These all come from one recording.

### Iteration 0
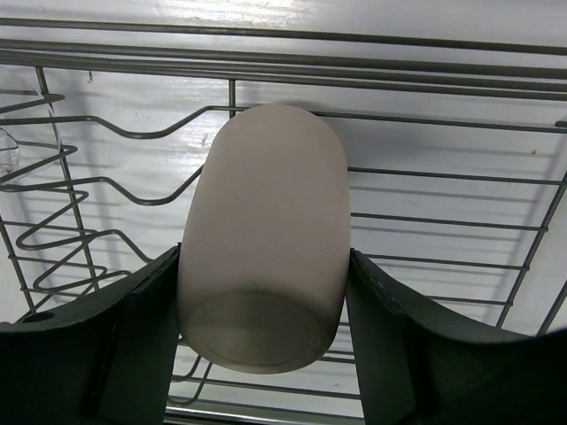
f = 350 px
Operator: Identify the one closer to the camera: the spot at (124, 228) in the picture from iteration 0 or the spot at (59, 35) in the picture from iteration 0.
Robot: The spot at (59, 35) in the picture from iteration 0.
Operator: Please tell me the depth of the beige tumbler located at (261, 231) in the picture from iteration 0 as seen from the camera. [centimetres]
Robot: Around 10.8 cm.

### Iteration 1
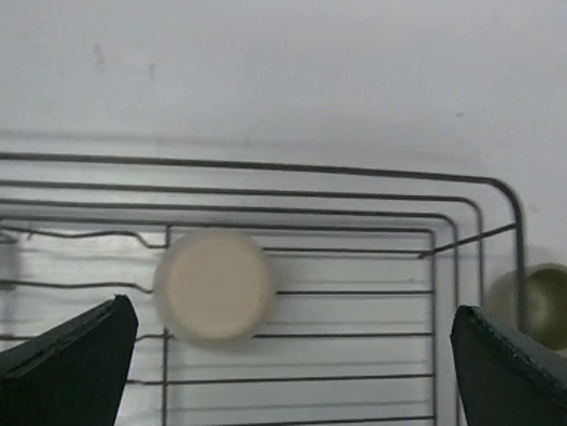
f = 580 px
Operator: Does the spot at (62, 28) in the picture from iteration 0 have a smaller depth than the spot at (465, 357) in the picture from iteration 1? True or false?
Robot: False.

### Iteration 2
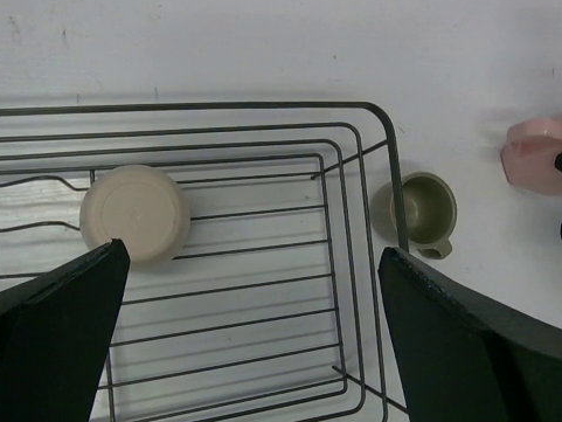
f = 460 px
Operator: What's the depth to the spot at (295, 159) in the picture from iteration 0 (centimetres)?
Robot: Around 13.0 cm.

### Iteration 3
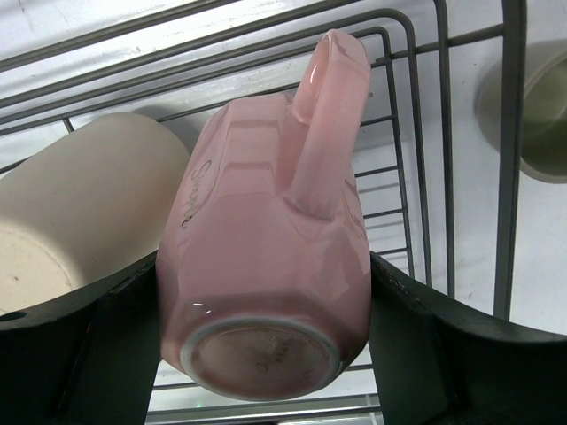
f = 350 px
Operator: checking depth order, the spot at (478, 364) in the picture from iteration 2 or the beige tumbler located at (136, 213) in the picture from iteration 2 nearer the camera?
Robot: The spot at (478, 364) in the picture from iteration 2.
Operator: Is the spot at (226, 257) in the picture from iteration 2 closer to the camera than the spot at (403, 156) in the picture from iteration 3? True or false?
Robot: False.

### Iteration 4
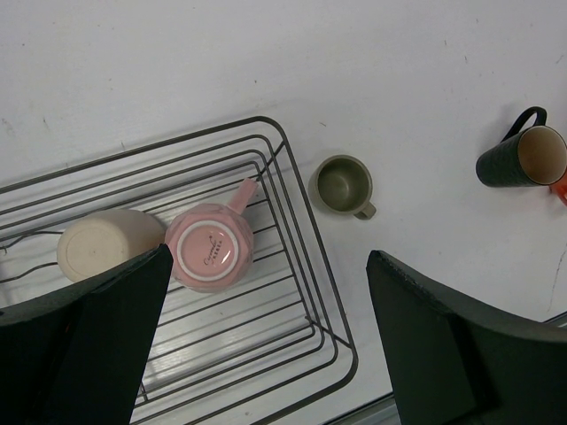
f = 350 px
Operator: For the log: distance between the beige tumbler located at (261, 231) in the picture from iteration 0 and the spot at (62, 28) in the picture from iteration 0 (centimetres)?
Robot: Around 19.1 cm.

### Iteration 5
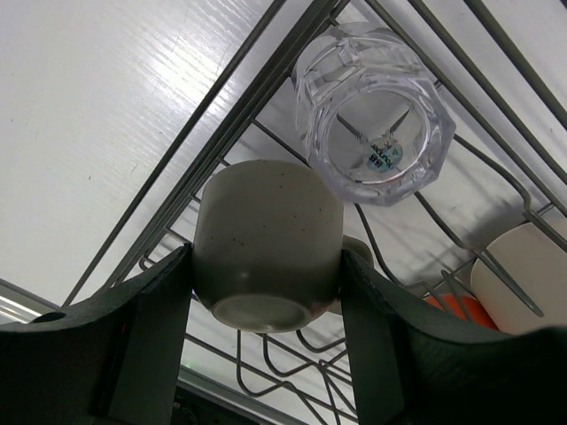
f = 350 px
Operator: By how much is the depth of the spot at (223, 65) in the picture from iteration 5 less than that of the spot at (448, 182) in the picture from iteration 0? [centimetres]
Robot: 3.3 cm.
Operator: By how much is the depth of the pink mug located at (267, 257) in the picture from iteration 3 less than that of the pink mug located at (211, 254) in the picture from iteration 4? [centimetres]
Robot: 17.7 cm.
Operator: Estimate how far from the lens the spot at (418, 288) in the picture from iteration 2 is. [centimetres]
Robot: Around 11.3 cm.
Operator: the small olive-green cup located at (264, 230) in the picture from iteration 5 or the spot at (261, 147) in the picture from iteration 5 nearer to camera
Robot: The small olive-green cup located at (264, 230) in the picture from iteration 5.
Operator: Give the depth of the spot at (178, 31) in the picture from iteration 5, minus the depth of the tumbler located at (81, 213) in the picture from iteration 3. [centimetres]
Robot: 5.2 cm.
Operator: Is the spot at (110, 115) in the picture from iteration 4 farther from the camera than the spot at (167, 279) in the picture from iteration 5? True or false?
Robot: True.
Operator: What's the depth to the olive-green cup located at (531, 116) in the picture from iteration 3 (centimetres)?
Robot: Around 19.9 cm.
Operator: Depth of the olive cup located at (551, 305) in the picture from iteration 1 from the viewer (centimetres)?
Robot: Around 43.4 cm.
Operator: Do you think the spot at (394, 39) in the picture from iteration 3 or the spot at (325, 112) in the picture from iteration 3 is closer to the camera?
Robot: The spot at (325, 112) in the picture from iteration 3.
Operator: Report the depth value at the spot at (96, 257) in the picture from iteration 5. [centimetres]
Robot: Around 26.5 cm.
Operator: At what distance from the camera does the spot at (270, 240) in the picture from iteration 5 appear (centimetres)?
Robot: Around 12.1 cm.
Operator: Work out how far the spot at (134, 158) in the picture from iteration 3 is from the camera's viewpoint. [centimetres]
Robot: Around 16.8 cm.
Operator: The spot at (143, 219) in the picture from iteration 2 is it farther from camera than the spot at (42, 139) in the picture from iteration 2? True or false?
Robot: False.
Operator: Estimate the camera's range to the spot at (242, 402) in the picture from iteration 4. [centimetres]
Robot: Around 39.4 cm.
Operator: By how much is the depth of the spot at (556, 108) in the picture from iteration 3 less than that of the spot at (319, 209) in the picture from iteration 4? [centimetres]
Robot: 23.0 cm.
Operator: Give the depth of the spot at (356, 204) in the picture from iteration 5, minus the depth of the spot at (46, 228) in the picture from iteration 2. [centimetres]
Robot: -12.5 cm.
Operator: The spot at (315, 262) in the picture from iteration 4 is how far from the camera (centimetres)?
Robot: Around 41.9 cm.
